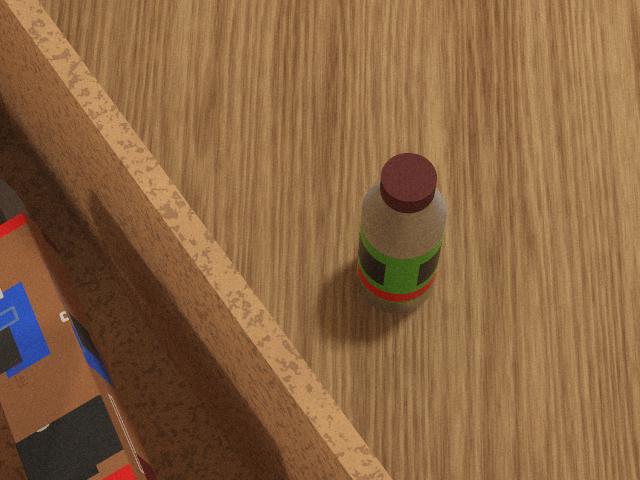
In this image, the depth of the bottle at [401, 235] is roughly 79 centimeters.
In this image, the depth of point [106, 474] is roughly 66 centimeters.
In this image, the depth of point [442, 353] is roughly 87 centimeters.
In this image, the depth of point [217, 353] is roughly 72 centimeters.
In this image, the depth of point [125, 363] is roughly 86 centimeters.
